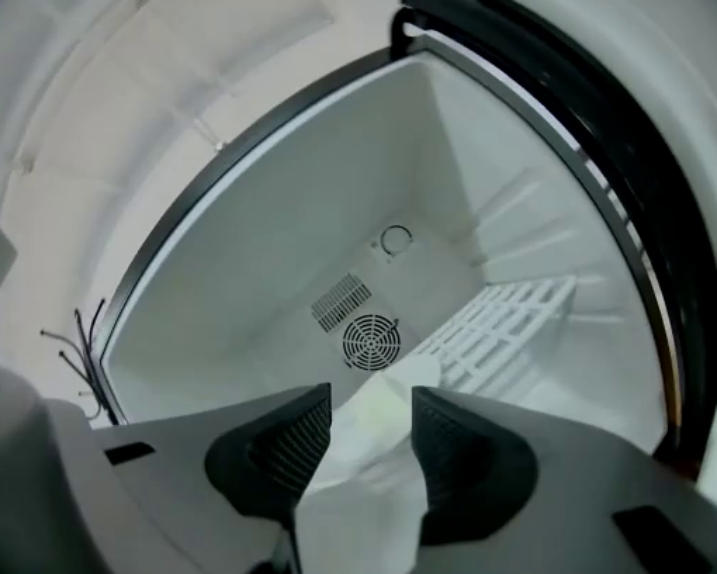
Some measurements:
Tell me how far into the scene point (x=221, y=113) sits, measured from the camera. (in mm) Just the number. 1964
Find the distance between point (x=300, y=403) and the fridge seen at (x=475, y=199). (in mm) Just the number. 222
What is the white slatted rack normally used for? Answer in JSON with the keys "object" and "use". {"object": "white slatted rack", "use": "holding items as a shelf"}
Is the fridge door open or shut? The fridge is open, with its inside in view.
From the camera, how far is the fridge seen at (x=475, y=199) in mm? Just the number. 186
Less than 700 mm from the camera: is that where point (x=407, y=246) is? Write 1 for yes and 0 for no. 1
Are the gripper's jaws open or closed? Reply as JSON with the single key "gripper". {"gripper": "open"}
